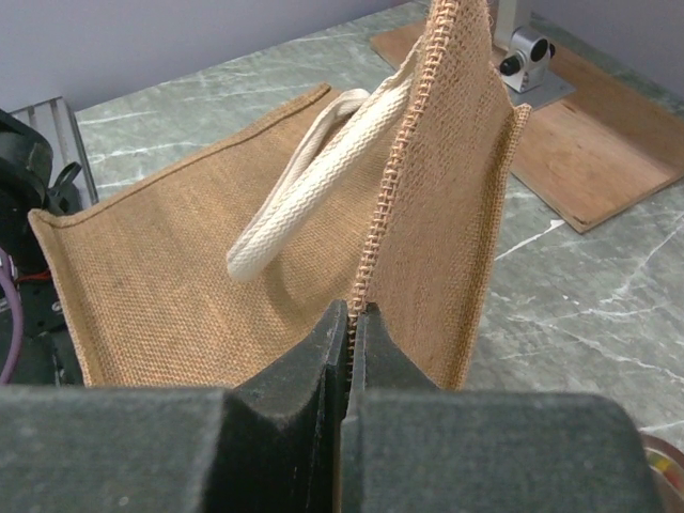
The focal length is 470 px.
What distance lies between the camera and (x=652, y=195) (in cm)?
48.3

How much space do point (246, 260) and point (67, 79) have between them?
24.39 inches

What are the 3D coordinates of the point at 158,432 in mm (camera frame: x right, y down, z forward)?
(-12, 12, 32)

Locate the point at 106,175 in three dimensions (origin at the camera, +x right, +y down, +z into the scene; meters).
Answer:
(-0.286, -0.098, 0.580)

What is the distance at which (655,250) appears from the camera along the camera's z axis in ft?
1.447

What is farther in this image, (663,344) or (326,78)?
(326,78)

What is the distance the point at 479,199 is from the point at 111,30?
651 mm

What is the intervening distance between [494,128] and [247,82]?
1.848 feet

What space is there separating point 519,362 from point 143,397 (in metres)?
0.400

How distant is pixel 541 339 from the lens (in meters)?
0.398

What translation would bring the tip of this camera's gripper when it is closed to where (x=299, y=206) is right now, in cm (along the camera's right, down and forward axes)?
(-2.2, -3.9, 5.1)

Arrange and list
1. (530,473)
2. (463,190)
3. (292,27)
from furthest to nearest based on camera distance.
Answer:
(292,27)
(463,190)
(530,473)

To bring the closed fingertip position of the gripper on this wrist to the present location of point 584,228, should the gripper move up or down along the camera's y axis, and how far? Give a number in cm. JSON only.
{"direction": "up", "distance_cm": 4.7}

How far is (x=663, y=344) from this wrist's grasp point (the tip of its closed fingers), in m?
0.366

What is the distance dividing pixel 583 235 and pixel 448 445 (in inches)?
19.46

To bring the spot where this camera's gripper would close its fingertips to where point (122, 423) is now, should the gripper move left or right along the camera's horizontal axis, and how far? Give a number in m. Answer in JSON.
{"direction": "left", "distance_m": 0.019}

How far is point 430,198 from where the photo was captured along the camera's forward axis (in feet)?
0.491

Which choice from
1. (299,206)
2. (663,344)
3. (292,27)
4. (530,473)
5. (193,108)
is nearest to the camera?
(530,473)

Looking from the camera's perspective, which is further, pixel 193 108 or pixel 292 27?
pixel 292 27

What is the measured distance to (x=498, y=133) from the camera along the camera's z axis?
0.194 m

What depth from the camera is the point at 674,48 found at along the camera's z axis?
562mm

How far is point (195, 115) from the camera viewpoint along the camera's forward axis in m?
0.639

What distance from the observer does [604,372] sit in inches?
14.76

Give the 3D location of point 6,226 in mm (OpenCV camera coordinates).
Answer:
(-286, -26, 412)

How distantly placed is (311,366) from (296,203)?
0.391 feet

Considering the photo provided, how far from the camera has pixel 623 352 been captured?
1.257 feet

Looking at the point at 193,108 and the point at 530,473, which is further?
the point at 193,108
